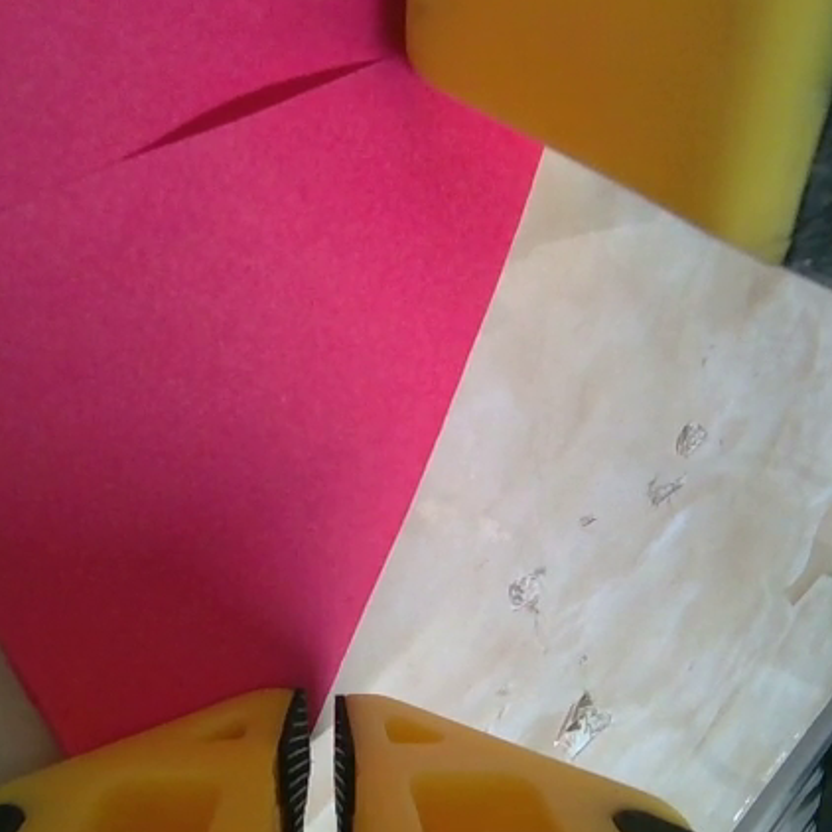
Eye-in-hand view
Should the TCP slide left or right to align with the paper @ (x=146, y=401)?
left
